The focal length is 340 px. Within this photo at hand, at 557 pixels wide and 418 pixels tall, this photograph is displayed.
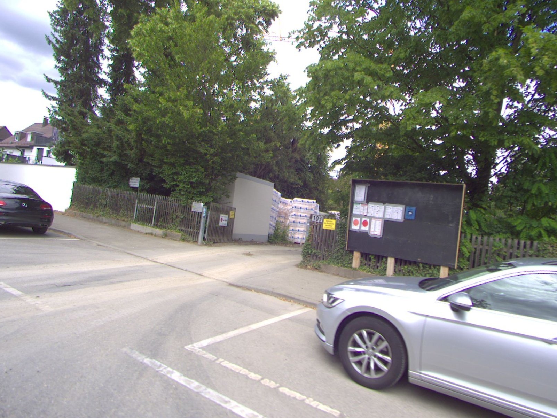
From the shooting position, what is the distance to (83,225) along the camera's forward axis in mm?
13469

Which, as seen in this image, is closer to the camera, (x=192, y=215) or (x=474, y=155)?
(x=474, y=155)

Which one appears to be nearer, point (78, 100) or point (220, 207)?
point (220, 207)

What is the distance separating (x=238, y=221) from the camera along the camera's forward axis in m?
14.6

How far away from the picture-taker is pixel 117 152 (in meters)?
13.8

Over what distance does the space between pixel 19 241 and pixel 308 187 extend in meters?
23.4

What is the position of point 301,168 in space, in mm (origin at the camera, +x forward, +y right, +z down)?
(30957, 2146, -3501)

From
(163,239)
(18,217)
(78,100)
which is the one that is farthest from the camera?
(78,100)

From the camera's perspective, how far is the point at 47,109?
20.0 m

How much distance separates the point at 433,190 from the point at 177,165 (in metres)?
8.48

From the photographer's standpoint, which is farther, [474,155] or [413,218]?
[474,155]

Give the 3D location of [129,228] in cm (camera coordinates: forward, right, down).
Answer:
(1372, -579, 73)

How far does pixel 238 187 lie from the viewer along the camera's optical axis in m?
14.4

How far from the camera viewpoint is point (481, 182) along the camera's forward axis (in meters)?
9.17

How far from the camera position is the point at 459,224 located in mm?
7063

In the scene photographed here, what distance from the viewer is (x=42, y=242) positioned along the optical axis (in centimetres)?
928

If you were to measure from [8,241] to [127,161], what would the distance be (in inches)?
246

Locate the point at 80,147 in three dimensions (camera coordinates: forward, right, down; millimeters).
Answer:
(16179, -8962, -2681)

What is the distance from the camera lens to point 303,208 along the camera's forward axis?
20.1m

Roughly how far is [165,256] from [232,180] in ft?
15.3

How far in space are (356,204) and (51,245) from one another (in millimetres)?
7727

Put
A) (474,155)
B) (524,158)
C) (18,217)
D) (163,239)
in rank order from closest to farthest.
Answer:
(524,158) → (18,217) → (474,155) → (163,239)

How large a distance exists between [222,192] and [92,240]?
5.35 metres
